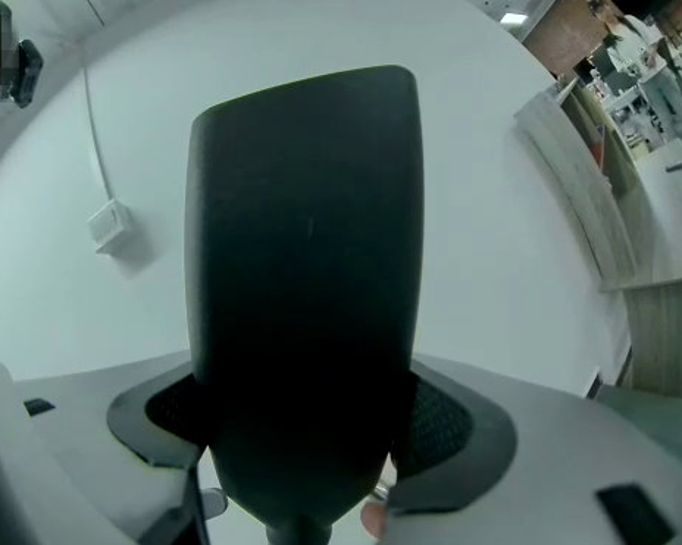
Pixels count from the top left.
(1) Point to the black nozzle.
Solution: (307, 298)
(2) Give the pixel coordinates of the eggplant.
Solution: not in the image
